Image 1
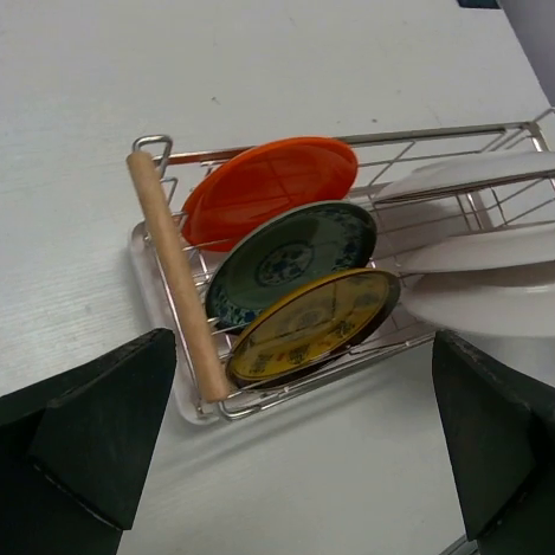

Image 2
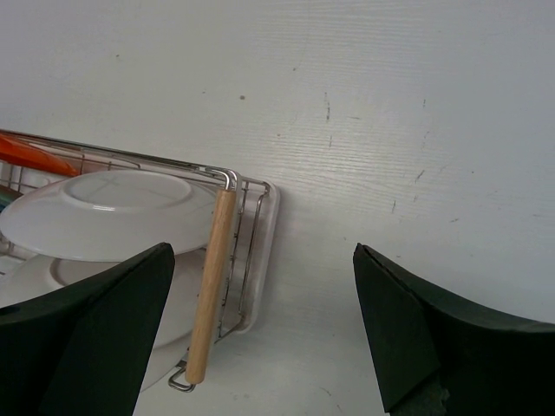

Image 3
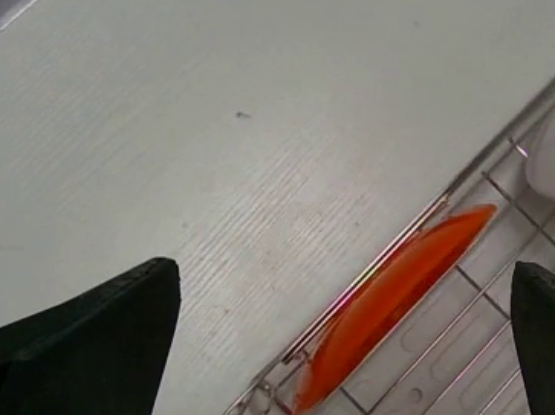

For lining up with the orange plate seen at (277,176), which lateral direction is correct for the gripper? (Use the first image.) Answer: left
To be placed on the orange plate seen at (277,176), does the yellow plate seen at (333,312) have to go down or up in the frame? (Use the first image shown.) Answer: up
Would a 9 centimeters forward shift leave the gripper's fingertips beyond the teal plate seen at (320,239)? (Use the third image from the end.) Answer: Nope.
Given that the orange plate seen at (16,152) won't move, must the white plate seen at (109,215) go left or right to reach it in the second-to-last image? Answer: left
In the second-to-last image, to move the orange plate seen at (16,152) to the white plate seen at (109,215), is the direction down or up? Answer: down
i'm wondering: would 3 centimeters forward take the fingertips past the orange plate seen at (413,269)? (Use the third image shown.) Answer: Nope.
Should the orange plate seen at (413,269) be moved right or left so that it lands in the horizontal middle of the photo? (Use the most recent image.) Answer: left
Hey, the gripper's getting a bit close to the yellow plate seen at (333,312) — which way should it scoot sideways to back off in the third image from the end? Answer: left
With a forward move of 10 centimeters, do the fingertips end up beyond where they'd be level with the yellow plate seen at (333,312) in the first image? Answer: Nope.
